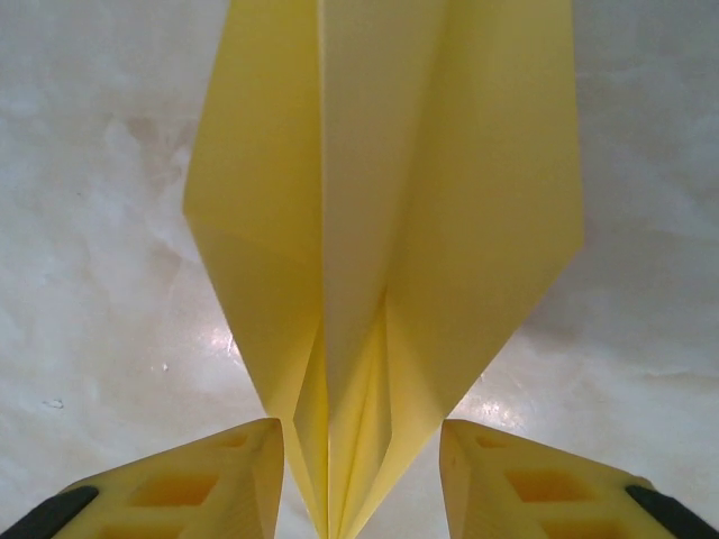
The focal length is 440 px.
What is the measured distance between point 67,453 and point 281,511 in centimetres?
8.1

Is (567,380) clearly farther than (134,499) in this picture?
Yes

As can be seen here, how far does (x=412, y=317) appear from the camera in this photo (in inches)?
3.64

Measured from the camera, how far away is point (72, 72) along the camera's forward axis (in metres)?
0.12

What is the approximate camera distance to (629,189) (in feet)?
0.35

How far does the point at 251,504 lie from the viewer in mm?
69

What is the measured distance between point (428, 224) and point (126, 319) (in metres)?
0.10

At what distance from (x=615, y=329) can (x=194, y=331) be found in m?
0.12

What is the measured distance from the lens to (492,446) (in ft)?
0.25

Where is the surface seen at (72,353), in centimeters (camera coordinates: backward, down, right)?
(-14.7, 2.6, -9.6)

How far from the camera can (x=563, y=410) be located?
125 millimetres

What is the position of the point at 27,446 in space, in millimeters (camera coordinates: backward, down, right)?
(-161, 63, -122)

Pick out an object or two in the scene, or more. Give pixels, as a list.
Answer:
- paper plane (381,225)

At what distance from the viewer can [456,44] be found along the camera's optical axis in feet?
0.28

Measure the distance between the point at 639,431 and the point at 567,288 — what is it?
0.157ft

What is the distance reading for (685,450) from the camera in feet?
0.40

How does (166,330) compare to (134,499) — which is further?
(166,330)

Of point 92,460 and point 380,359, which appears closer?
point 380,359
